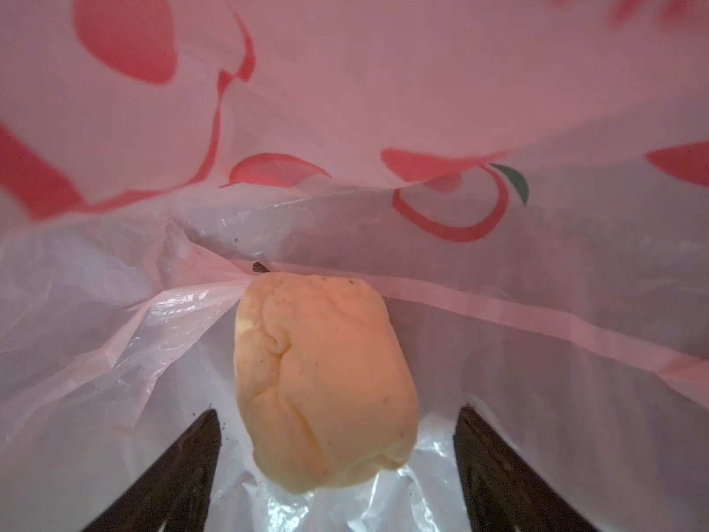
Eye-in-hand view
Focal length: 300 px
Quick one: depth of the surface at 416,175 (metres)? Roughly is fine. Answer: 0.15
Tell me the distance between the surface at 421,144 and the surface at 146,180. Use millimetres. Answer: 193
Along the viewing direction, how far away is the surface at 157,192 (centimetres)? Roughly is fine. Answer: 20
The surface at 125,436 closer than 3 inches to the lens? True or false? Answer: false
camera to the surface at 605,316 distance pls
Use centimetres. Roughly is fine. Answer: 12
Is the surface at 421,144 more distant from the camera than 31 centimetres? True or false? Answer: false
